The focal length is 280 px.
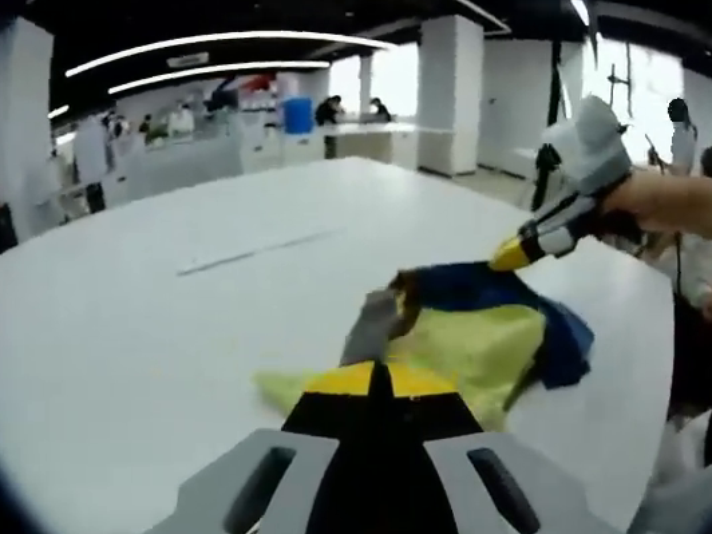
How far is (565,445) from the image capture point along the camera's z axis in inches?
6.23

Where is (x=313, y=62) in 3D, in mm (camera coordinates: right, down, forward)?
(-1043, -4514, 5100)

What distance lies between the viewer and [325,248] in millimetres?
443

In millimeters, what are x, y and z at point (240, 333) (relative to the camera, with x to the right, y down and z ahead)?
(-126, 73, 285)

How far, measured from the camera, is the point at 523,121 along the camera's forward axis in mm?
3396

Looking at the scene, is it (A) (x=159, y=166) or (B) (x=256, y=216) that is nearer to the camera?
(B) (x=256, y=216)

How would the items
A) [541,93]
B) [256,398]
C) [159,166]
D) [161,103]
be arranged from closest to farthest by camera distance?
[256,398], [159,166], [541,93], [161,103]

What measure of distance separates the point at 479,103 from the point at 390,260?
4.36m

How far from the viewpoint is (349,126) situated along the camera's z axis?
3039mm

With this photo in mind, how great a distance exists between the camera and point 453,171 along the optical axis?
12.406 feet

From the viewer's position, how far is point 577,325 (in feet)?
0.73

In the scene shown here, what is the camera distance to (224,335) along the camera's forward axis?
0.28 metres

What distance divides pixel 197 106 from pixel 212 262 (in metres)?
5.96

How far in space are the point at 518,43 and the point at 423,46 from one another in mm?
1588

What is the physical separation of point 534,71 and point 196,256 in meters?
4.83

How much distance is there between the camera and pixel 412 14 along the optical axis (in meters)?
3.03

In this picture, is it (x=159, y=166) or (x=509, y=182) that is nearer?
(x=159, y=166)

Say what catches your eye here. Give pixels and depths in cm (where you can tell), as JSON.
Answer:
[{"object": "round white table", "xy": [113, 331]}, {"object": "garment", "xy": [481, 337]}, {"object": "strip", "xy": [260, 250], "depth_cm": 43.8}]
